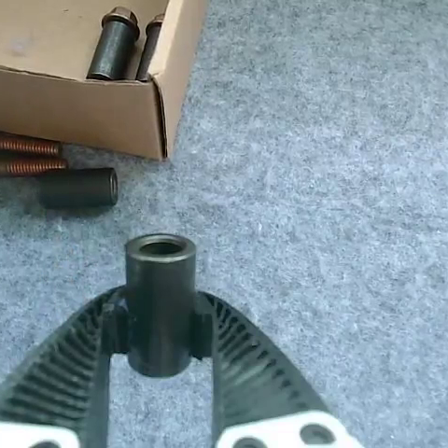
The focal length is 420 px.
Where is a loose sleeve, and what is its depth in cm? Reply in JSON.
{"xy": [79, 187], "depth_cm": 19.5}
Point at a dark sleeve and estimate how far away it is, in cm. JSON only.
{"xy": [159, 299], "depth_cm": 10.8}
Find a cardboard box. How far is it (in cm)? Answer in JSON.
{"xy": [54, 112], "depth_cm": 17.8}
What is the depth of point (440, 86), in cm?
23.0
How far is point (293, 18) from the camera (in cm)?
24.0
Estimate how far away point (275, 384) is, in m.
0.089
